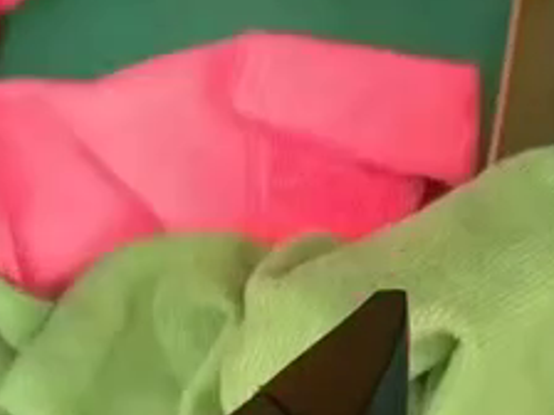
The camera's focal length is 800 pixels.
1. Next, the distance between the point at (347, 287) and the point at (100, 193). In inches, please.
About 5.9 inches.
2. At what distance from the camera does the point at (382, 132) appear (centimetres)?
Estimated at 32.4 centimetres.
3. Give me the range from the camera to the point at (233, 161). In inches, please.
Depth: 13.2 inches.
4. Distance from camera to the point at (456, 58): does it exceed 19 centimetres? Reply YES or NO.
YES.
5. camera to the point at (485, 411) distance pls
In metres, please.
0.225 metres.
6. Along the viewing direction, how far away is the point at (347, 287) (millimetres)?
Maybe 227 millimetres.
